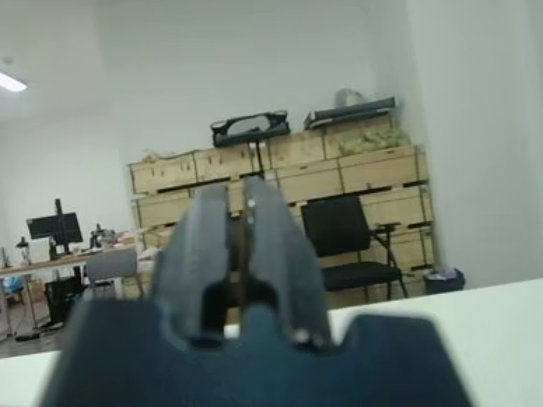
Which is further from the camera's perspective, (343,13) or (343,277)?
(343,13)

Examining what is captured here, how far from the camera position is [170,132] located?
3713mm

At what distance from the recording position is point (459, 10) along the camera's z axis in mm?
3048

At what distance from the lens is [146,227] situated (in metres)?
3.601

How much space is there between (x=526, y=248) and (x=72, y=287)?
3.745m

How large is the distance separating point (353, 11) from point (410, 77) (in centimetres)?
94.4

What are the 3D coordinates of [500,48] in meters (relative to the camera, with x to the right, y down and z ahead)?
(1.549, -1.053, 3.035)

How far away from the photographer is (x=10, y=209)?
15.784ft

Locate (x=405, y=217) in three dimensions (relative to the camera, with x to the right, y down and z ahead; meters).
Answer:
(1.058, 0.117, 3.408)

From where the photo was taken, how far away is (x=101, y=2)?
140.08 inches

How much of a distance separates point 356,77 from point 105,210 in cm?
313.5

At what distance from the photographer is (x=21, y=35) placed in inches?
145.76

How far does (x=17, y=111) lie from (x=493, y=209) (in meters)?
5.230

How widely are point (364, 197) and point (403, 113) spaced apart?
709 mm

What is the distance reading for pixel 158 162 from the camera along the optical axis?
362.2 cm

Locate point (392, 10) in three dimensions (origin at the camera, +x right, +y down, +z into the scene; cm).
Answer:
(88.9, -142.9, 326.1)

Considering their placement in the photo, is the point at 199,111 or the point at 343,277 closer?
the point at 343,277

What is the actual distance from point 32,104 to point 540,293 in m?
5.584

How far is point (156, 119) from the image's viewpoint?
3.719 m

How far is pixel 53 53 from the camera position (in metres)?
4.066
